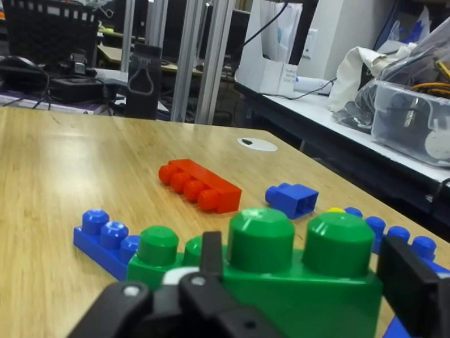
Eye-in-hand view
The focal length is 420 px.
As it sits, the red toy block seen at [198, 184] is 0.032 metres tall.
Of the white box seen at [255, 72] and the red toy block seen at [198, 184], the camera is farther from the white box.
